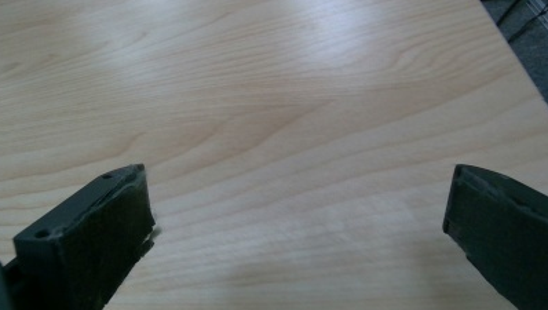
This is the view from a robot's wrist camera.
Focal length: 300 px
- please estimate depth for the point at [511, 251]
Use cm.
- approx. 6.7 cm
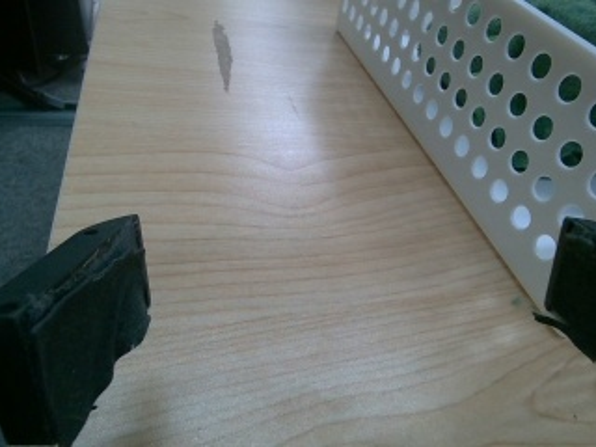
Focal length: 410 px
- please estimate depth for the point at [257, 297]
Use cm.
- approx. 14.0 cm
